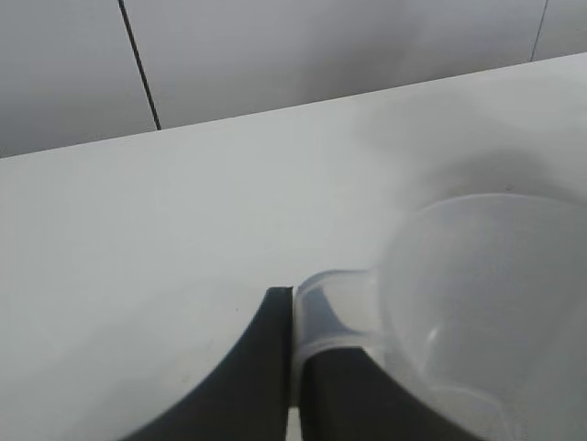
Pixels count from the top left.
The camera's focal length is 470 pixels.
The camera's distance to the spot at pixel [30, 176] comes out to thirteen inches.
From the viewpoint of this photo, the spot at pixel [88, 202] is twelve inches away.
From where the picture was taken, the spot at pixel [504, 137] is about twelve inches away.
In this image, the depth of the spot at pixel [556, 99] is roughly fourteen inches.
